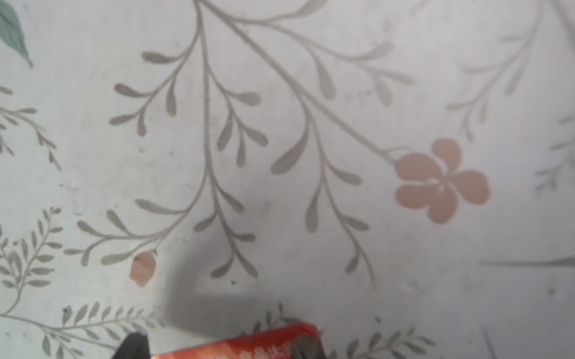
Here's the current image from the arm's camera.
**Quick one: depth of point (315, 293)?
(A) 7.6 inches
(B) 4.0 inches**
B

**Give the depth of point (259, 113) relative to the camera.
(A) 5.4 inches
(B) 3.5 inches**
B

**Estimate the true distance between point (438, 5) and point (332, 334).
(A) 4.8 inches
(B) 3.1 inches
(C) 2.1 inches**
B

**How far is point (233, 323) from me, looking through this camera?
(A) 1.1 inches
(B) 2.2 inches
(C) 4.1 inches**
C

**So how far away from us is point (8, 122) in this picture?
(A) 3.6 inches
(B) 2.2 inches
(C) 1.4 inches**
A

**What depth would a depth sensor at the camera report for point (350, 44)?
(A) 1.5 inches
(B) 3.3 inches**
B

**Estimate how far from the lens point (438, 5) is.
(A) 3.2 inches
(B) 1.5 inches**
A

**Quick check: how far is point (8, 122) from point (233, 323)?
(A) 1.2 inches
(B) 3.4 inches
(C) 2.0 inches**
B

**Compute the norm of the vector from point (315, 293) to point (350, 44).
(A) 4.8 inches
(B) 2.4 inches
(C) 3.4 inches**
B

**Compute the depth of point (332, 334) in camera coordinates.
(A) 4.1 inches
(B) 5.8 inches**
A

